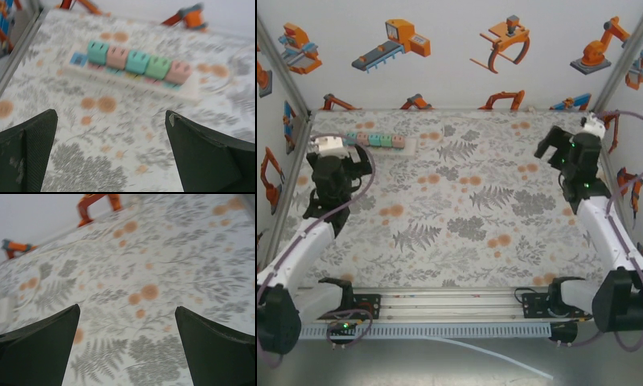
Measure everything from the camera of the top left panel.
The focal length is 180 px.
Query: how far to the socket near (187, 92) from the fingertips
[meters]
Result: It measures 0.296 m.
